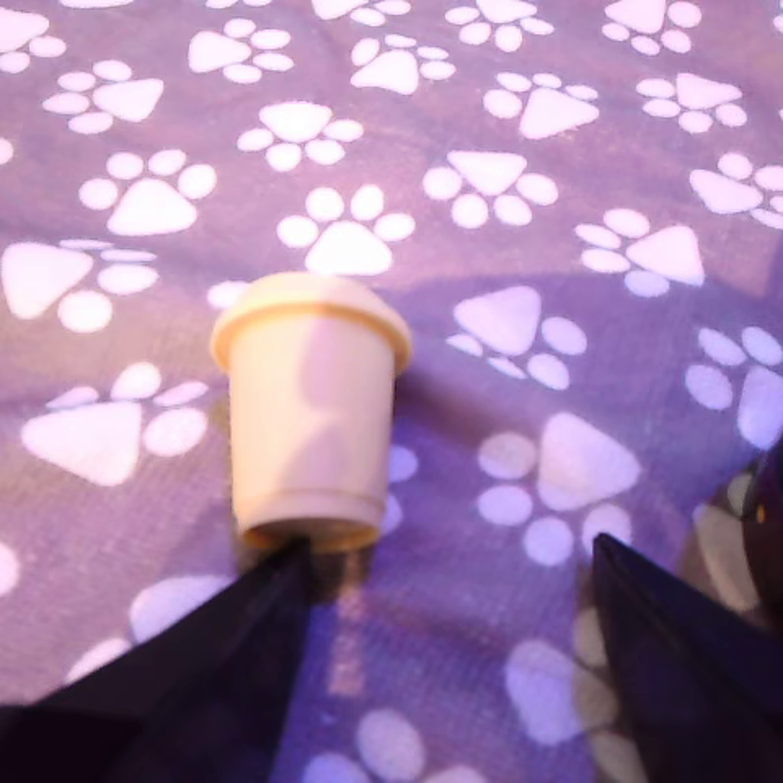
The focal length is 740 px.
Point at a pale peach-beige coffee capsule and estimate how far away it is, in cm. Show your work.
Location: (310, 349)
Edge pixels: (300, 536), (314, 274)
Size in the image = sqrt((314 - 300)**2 + (536 - 274)**2) = 262 px
True size ~ 4.5 cm
Depth = focal length * true size / size in the image = 740 * 4.5 / 262 = 12.7 cm
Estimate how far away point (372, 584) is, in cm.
13.2
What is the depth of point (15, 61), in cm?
21.9
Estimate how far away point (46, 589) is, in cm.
12.9
